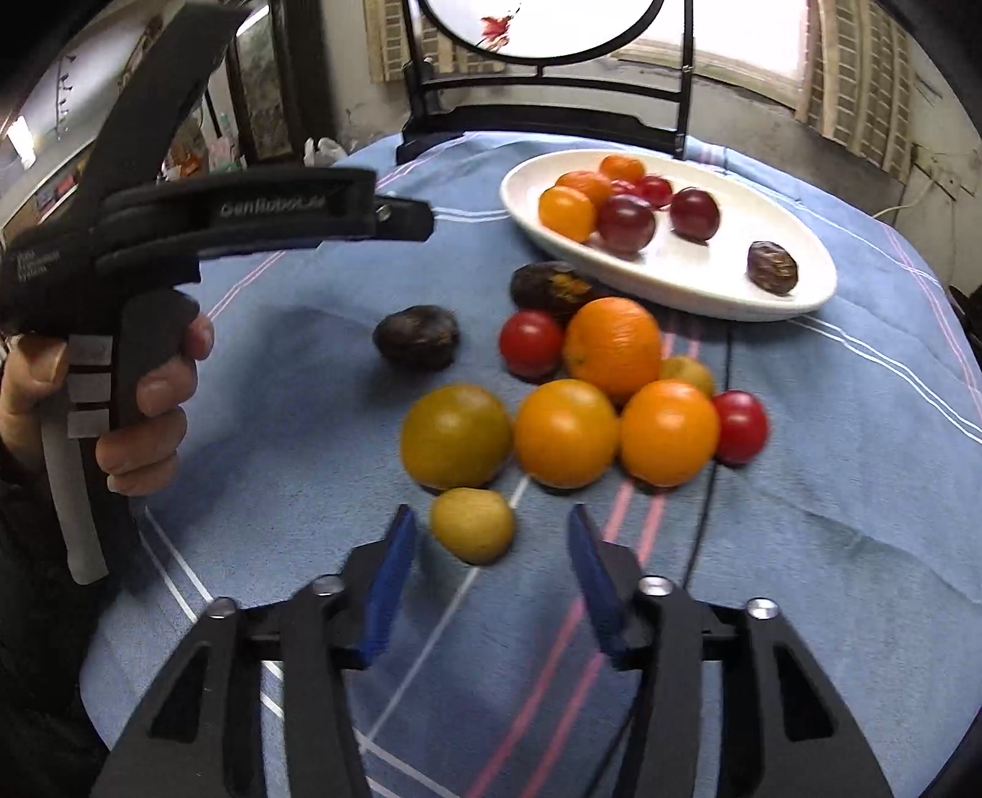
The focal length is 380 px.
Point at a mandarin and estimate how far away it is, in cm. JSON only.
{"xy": [614, 347], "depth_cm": 13.6}
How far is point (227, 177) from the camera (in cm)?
6.3
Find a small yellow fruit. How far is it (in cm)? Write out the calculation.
Location: (472, 524)
Opposite edges: (428, 523), (515, 531)
Span in pixels = √((515 − 428)² + (531 − 523)²) = 87 px
Real span ≈ 2.9 cm
Depth = focal length × real span ÷ span in pixels = 380 × 2.9 ÷ 87 = 12.7 cm
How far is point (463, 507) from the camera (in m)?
0.118
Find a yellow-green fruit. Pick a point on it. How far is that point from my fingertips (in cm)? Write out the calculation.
Where the fingertips would meet: pixel (495, 522), depth ≈ 12.9 cm
Yellow-green fruit: pixel (456, 436), depth ≈ 12.3 cm
Forward = object depth − fingertip depth = 12.3 − 12.9 = -0.6 cm
Right of the fingertips ≈ -1.3 cm
Down from the fingertips ≈ -3.0 cm
Total distance = √(forward² + right² + down²) = √((-0.6)² + (-1.3)² + (-3.0)²) = 3.3 cm
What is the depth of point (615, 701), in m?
0.092
